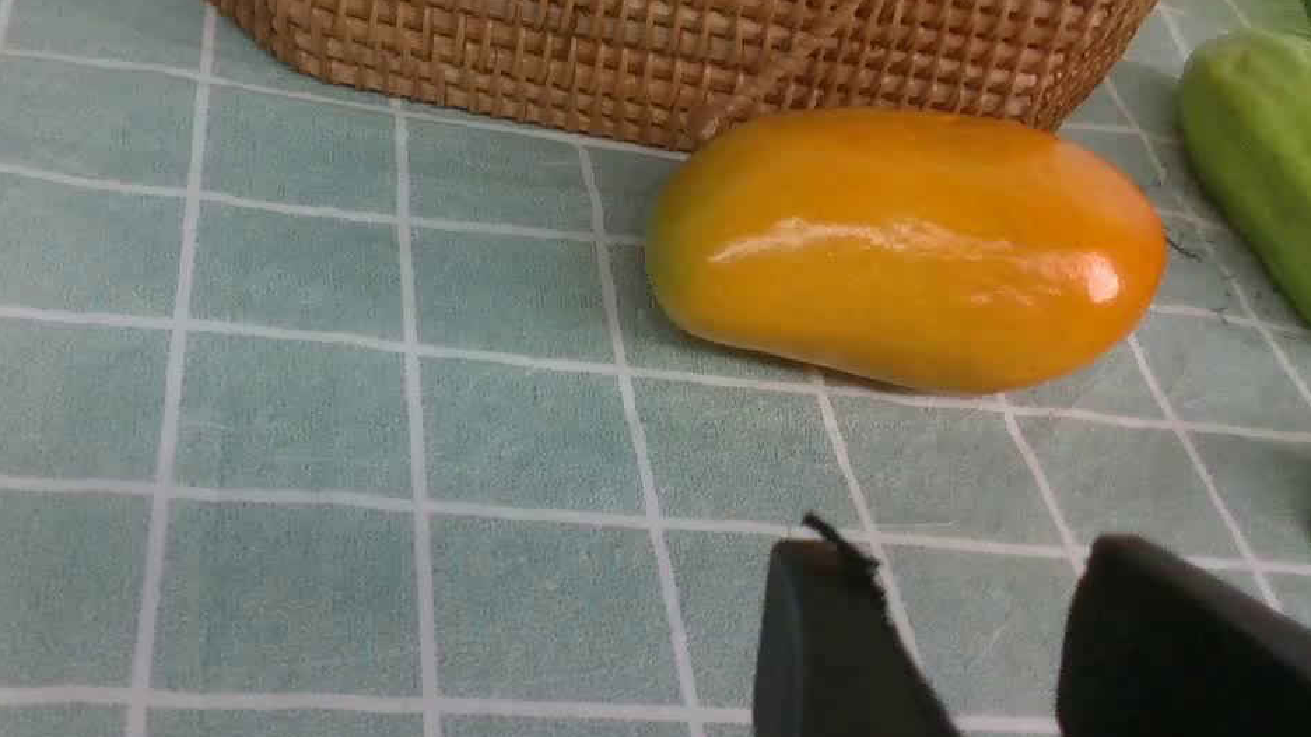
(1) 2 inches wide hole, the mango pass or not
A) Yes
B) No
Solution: B
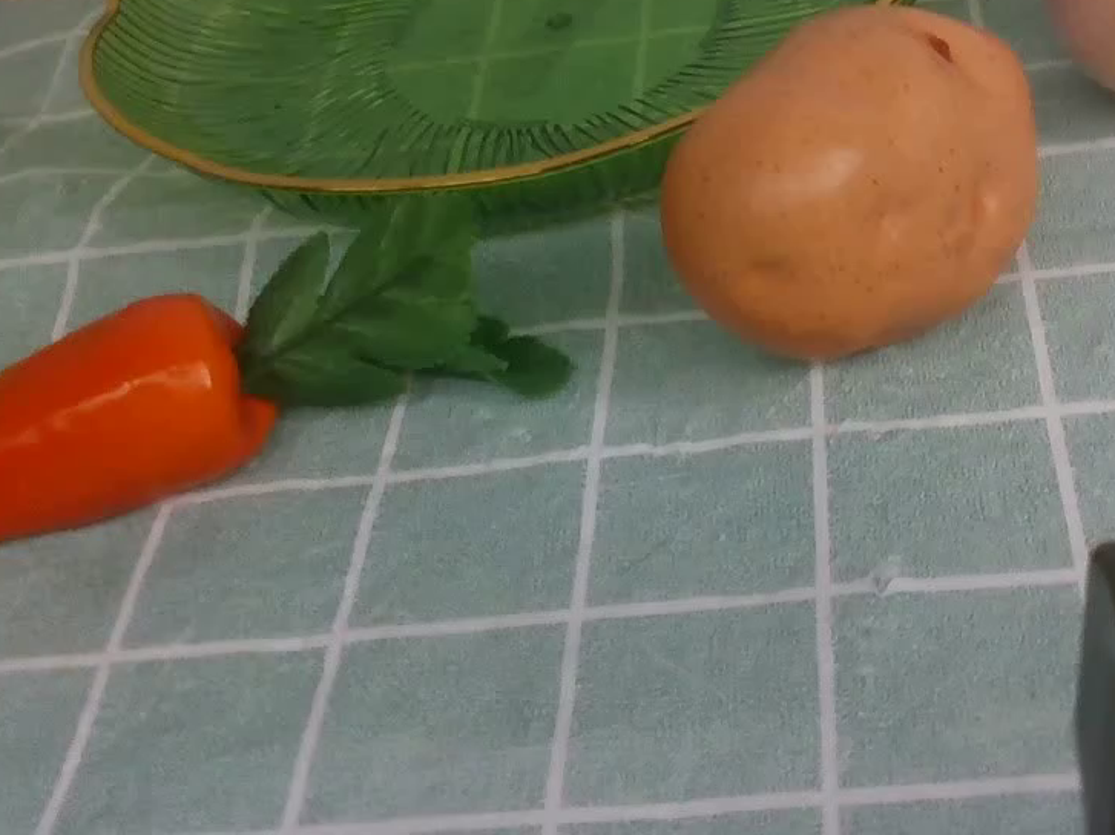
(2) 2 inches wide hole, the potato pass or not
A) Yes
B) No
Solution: B
